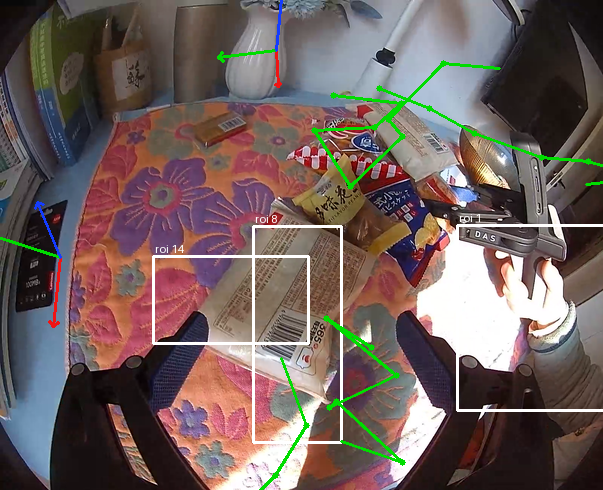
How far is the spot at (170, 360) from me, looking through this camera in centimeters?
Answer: Estimated at 6.7 cm.
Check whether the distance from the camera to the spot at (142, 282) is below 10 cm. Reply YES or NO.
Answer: NO
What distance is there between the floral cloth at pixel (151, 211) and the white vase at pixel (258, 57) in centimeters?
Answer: About 25.3 cm.
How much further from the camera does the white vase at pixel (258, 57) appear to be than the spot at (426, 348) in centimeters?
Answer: 16.4 cm behind.
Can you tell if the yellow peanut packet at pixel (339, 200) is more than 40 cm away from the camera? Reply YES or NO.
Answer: NO
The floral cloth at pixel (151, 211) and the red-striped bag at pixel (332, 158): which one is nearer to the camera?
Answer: I'd say the floral cloth.
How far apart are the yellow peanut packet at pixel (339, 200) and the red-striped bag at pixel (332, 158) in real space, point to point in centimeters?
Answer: Close to 4.8 cm.
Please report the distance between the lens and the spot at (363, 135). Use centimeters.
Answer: About 20.2 cm from the camera.
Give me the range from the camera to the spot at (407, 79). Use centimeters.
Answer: The camera is 39.4 cm from the spot at (407, 79).
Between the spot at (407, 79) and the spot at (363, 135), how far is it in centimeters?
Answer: Roughly 39.0 cm.
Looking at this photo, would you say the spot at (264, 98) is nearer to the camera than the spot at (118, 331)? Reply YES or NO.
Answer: NO
